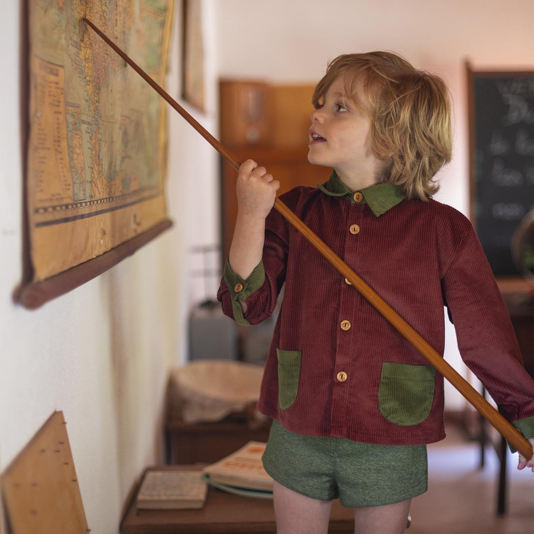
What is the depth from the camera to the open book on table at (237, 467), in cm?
157.9
